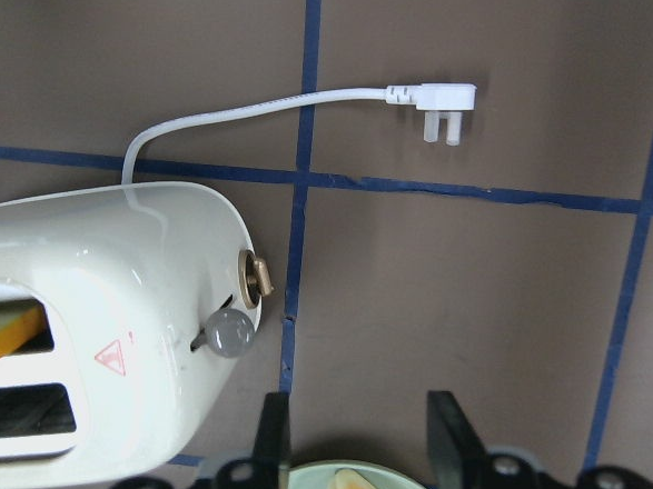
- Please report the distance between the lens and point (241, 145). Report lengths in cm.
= 36.2
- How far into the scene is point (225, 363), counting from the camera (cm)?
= 27.7
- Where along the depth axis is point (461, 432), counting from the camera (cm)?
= 13.1
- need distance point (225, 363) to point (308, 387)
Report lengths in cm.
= 13.7
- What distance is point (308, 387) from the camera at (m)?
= 0.400
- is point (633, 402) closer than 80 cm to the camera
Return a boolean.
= true
